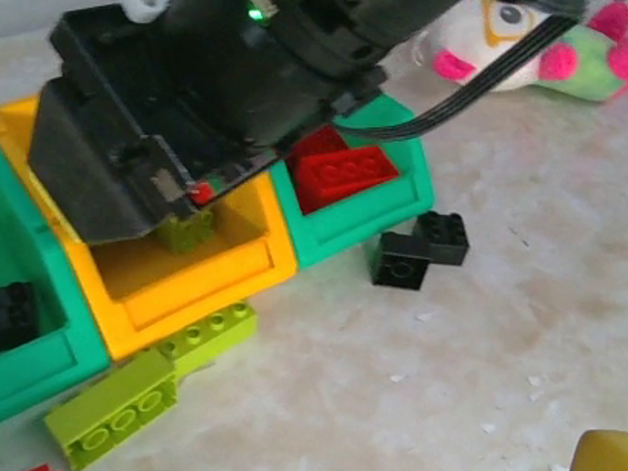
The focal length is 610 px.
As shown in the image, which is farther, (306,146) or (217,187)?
(306,146)

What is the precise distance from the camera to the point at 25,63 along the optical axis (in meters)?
0.55

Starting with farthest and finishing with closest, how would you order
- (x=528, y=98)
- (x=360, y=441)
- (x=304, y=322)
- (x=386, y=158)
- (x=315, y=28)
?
1. (x=528, y=98)
2. (x=386, y=158)
3. (x=304, y=322)
4. (x=360, y=441)
5. (x=315, y=28)

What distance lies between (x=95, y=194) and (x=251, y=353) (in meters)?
0.17

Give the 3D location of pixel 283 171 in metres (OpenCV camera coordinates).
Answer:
(-0.018, -0.038, 0.353)

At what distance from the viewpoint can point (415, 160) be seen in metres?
0.41

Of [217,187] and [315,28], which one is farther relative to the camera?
[217,187]

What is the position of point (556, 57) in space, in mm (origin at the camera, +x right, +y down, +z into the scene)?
(218, -161, 562)

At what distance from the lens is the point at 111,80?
0.17m

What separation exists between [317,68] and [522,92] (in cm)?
49.9

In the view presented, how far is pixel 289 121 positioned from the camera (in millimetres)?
187

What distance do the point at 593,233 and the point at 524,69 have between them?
17.8 centimetres

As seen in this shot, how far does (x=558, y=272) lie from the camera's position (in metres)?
0.43

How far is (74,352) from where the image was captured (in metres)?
0.29

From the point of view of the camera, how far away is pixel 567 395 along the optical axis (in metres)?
0.36

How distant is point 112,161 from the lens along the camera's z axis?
186 millimetres

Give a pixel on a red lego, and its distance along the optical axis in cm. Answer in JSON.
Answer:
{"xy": [344, 172], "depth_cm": 40.7}

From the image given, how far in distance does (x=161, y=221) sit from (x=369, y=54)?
3.39 inches
